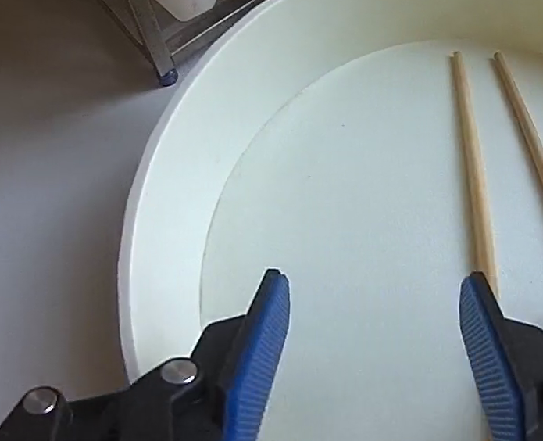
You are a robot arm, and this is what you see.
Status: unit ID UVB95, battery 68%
**Pixel (459, 392) and pixel (476, 57): how much farther off is the second one (cm)? Just the number.**
5.2

**Distance of pixel (461, 138) from the lens (cm)? Just the number.**
20.9

**Tell which is farther away: pixel (33, 288) or pixel (530, 208).**
pixel (33, 288)

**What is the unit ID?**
UVB95

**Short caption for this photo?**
Gripper over a white round basin with wooden sticks

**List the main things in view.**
White basin, two wooden sticks, gripper fingers, metal frame leg, grey floor

**distance camera the white round basin at (157, 185)
I need it in cm. Just the number.**
15.9

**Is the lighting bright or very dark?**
Fairly bright, with soft shadows

